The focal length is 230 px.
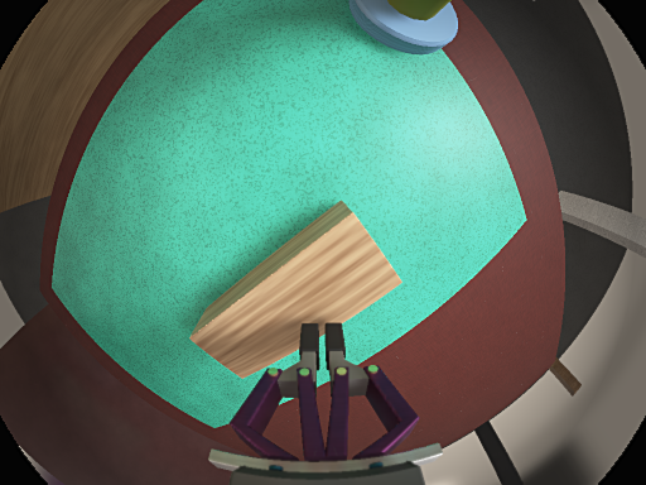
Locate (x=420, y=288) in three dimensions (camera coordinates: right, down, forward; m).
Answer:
(0.091, 0.043, 0.195)

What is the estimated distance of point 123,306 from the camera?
0.596 ft

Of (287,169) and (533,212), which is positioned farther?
(533,212)

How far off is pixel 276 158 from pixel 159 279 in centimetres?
15.5

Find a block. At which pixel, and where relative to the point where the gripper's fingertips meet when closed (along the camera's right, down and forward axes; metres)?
(295, 293), offset (-0.016, -0.026, 0.000)

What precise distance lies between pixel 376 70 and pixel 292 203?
0.397ft

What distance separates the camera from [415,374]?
24.6 centimetres

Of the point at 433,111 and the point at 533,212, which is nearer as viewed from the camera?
the point at 433,111

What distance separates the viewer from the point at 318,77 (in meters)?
0.132

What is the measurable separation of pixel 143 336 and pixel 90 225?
0.142 meters

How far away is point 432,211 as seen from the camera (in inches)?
6.74

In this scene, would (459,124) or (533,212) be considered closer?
(459,124)

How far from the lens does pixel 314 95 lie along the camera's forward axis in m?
0.137

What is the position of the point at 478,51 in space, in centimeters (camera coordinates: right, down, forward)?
(14.7, -18.0, 12.3)

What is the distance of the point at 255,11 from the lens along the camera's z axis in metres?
0.106

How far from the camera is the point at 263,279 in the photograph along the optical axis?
0.440 ft

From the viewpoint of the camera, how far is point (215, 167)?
0.485 feet

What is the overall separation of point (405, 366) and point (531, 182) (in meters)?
0.263
